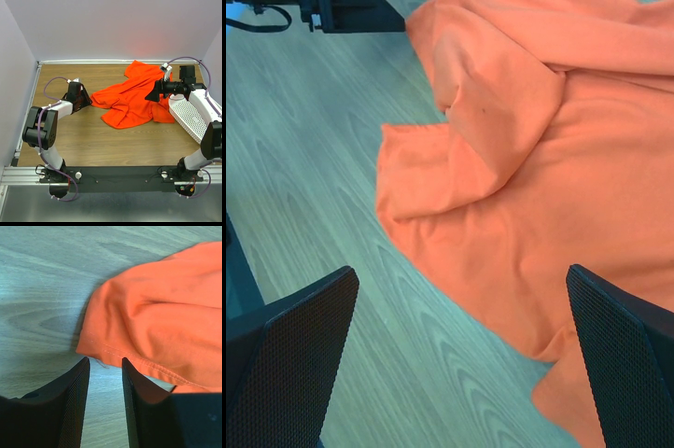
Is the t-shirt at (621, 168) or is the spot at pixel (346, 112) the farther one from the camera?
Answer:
spot at pixel (346, 112)
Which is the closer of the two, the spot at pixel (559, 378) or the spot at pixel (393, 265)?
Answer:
spot at pixel (559, 378)
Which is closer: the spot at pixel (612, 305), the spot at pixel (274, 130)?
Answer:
spot at pixel (612, 305)
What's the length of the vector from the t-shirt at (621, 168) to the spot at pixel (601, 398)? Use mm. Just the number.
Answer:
231
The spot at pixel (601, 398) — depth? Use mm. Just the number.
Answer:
109
